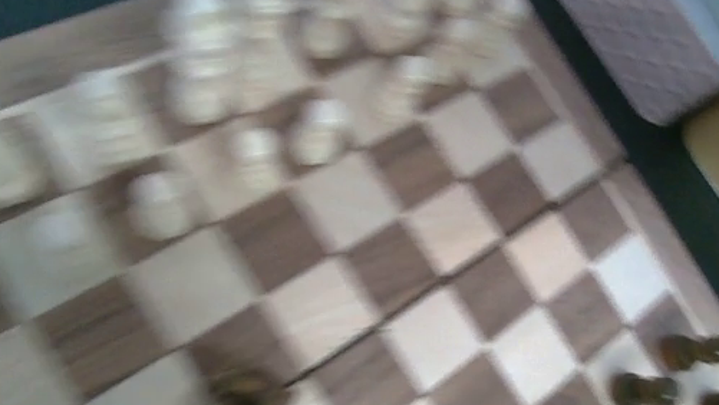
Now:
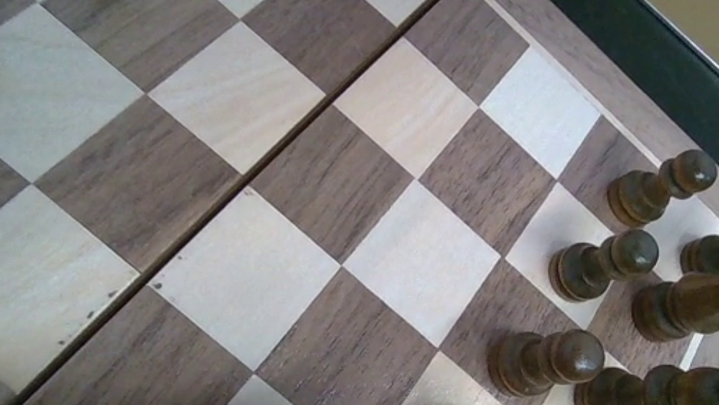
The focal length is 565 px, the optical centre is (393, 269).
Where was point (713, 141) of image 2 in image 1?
out of view
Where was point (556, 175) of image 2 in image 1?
[628, 323]
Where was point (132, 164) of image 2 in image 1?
[387, 255]
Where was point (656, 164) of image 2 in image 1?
[697, 334]
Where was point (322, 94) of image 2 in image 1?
[497, 236]
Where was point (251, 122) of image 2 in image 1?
[455, 246]
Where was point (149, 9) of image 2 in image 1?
[415, 163]
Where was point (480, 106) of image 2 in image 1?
[591, 266]
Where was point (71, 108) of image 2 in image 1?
[363, 215]
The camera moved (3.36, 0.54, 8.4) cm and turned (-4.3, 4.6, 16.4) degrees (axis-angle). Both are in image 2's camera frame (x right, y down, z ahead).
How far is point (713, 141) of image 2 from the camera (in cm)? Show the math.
In image 1: out of view, so can't triangulate
Depth: about 22.1 cm
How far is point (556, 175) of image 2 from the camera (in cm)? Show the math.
In image 1: (628, 323)
Lens distortion: small
With the camera's turn undone = (628, 323) rotated by (4.3, -4.6, -16.4) degrees = (576, 220)
Parallax in y = 220 - 175 = 45 px
Pixels from centre = 220 - 269 = -49 px
Depth = (focal length * move down - pixels from centre * move ahead) / parallax = (565 * 0.54 - (-49) * 8.4) / 45 = (305.1 - (-411.6)) / 45 = 716.7 / 45 = 15.9 cm
